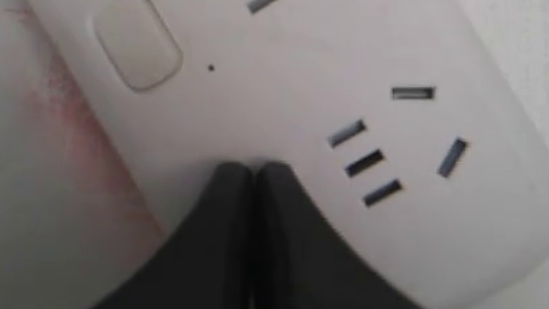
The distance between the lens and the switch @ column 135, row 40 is 12.3 centimeters.
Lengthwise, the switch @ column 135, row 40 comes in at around 1.8 centimeters.
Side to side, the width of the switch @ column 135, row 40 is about 1.2 centimeters.
